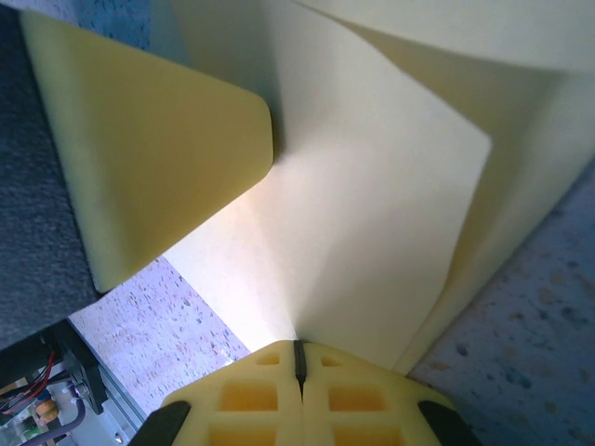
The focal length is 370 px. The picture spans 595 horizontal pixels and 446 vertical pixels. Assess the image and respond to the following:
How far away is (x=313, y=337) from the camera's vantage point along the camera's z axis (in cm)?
9.0

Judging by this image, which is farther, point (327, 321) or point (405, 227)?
point (327, 321)

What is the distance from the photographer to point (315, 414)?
0.058 m

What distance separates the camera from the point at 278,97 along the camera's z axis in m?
0.071

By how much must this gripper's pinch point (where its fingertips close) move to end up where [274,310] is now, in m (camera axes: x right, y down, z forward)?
(-0.008, -0.012, 0.004)

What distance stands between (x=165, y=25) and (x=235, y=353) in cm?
9.7

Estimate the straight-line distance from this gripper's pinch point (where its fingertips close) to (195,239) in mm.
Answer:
49

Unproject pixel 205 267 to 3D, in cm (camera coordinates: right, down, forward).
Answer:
(-2.9, 1.3, 11.4)

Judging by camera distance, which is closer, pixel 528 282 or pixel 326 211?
pixel 528 282

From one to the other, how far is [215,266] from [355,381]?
0.057 meters

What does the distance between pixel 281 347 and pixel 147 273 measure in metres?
0.087

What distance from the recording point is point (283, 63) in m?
0.068

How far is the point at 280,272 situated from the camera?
90mm

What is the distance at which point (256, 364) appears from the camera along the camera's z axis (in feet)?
0.250

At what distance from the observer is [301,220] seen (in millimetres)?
79

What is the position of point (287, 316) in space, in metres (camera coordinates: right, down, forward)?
(-0.003, 0.023, 0.094)

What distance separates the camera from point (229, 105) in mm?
61

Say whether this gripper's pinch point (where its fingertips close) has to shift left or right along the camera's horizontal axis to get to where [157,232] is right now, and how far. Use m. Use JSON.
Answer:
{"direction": "left", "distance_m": 0.022}

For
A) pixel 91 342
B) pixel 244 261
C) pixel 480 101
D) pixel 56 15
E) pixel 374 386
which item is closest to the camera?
pixel 480 101

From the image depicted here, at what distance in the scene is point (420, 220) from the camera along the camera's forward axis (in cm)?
6.0

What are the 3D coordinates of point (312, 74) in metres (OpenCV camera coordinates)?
(0.002, -0.027, 0.064)

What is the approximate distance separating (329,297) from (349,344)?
12mm

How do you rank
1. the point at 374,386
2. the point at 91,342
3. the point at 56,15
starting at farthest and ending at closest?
the point at 91,342 > the point at 56,15 > the point at 374,386

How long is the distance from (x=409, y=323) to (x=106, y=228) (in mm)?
54

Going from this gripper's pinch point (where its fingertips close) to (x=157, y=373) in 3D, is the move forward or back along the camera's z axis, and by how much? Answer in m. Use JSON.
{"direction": "forward", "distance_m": 0.095}

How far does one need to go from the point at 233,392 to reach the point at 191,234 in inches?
2.22

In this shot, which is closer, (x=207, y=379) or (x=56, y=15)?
(x=207, y=379)
